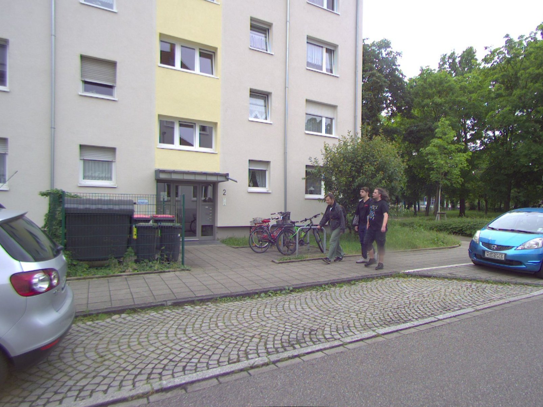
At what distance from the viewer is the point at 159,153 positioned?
470 inches

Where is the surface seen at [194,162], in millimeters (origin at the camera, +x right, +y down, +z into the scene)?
(-2794, -1455, 12480)

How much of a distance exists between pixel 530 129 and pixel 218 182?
22.8m

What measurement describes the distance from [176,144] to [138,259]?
626 centimetres

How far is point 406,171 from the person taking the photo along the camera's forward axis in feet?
121

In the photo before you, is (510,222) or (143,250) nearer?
(143,250)

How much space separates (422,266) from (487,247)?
5.03ft

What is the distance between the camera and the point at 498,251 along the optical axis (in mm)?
7294

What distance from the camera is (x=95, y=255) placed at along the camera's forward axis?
687cm

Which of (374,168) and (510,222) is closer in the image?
(510,222)

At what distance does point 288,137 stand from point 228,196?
361 cm

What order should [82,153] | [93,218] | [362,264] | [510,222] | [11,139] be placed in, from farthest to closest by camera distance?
[82,153], [11,139], [510,222], [362,264], [93,218]

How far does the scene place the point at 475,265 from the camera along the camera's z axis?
7.93 metres

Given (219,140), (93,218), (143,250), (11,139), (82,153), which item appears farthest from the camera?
(219,140)

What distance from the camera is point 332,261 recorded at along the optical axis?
27.2ft

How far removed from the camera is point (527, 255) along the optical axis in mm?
6941

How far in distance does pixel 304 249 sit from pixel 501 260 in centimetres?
507

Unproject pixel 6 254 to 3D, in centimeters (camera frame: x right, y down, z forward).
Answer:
(-215, 40, 289)

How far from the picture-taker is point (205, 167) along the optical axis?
1268 centimetres

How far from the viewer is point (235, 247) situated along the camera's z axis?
10.6 meters

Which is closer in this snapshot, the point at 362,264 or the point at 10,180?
the point at 362,264

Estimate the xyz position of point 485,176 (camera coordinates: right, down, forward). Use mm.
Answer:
(19962, -2431, 29926)

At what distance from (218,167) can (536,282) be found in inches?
403
